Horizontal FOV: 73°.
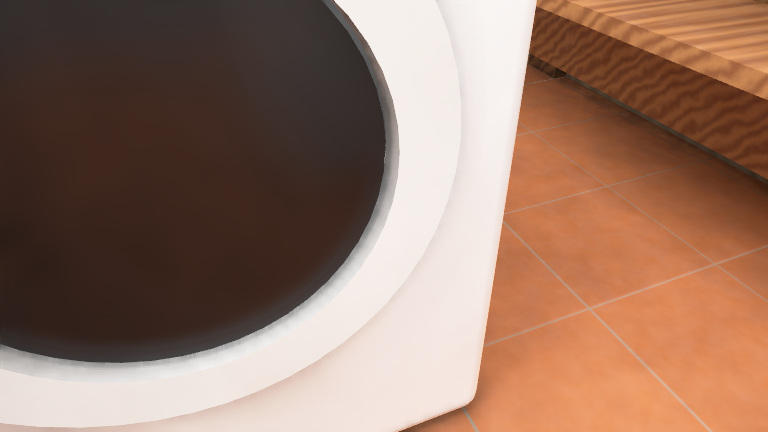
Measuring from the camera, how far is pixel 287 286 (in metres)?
0.47

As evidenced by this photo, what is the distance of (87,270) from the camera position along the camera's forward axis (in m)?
0.39

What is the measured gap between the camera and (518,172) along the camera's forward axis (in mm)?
1276

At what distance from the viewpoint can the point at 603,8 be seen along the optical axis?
1051mm

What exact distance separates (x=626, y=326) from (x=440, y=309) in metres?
0.45

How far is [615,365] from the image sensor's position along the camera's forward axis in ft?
2.66

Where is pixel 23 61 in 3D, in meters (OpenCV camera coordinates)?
(-0.207, -0.089, 0.298)

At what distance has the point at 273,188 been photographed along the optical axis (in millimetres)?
407

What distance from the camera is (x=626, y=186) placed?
121.9 centimetres

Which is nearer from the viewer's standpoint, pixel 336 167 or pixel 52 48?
pixel 52 48

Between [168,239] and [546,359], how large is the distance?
0.64 metres

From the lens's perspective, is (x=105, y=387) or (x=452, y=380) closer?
(x=105, y=387)

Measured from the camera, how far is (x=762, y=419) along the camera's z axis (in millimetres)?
734

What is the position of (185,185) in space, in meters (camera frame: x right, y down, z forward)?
(-0.145, -0.022, 0.378)

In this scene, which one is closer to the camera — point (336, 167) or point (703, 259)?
point (336, 167)

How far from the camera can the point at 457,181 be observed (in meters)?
0.49

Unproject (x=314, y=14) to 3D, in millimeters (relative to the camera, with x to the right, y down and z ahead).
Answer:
(-46, -135, 345)

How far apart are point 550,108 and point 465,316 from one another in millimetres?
1128

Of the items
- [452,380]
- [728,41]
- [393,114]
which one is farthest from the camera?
[728,41]

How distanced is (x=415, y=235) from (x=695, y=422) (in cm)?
55.9

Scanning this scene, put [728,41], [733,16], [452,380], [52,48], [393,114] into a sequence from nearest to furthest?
[52,48]
[393,114]
[452,380]
[728,41]
[733,16]

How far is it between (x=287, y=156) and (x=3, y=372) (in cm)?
26.6

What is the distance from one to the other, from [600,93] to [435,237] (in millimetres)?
1354
